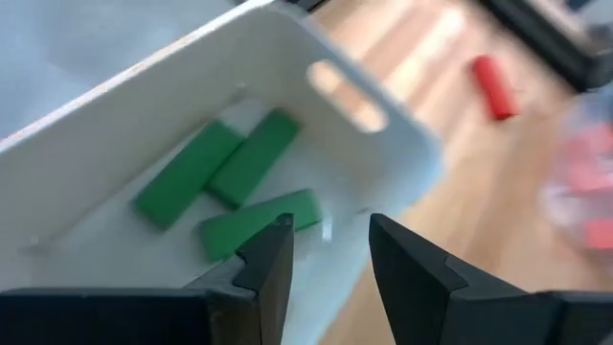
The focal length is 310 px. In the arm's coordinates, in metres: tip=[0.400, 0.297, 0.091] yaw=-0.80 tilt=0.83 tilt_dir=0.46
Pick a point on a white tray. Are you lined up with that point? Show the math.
White tray: pixel (125, 105)
Going straight down, the gripper lands at: (276, 269)
Offset right in the picture ~ -0.086 m
Offset up in the picture ~ 0.059 m
Picture right, in the arm's axes = (cos(yaw), sin(yaw)) = (cos(-0.80), sin(-0.80)) = (0.697, -0.717)
Picture up, in the arm's axes = (-sin(yaw), cos(yaw)) = (0.717, 0.697)
Move = offset right * picture right + offset up * picture up = -0.086 * (0.697, -0.717) + 0.059 * (0.717, 0.697) = (-0.018, 0.103) m
New position = tip + move = (0.400, 0.297) + (-0.018, 0.103) = (0.382, 0.400) m
Length of the move = sqrt((-0.018)**2 + 0.103**2) = 0.105 m
Lined up (within 0.02 m)? 0.105 >= 0.02, so no
